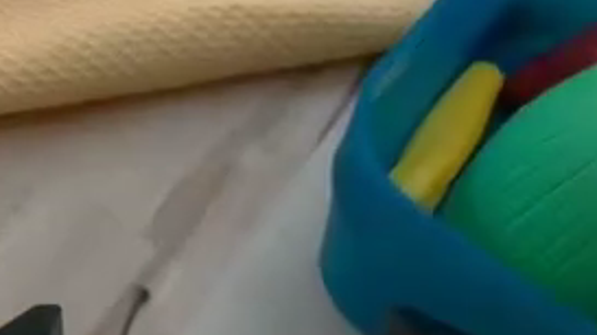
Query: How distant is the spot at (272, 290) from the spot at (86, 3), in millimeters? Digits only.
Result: 108
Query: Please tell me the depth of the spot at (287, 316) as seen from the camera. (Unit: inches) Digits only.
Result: 8.2
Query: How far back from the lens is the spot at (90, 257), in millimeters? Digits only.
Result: 209
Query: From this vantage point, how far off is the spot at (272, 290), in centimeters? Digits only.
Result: 21.1
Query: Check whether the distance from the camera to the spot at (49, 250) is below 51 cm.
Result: yes
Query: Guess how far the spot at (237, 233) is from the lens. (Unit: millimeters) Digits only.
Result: 216
